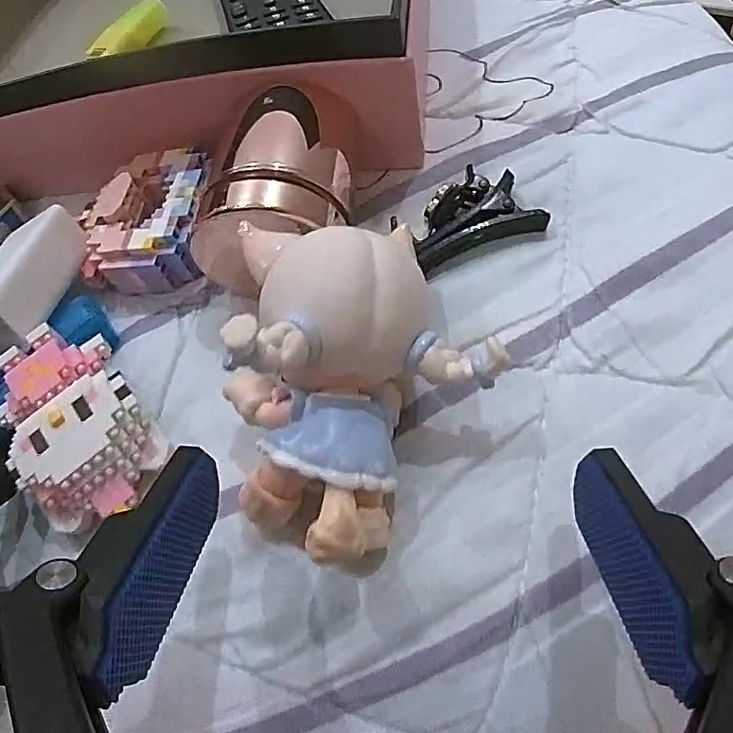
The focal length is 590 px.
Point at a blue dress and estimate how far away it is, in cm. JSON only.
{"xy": [338, 437], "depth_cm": 12.6}
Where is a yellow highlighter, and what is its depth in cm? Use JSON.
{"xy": [132, 31], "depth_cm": 24.5}
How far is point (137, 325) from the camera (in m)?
0.176
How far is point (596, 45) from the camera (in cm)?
22.4
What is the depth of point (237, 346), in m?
0.117
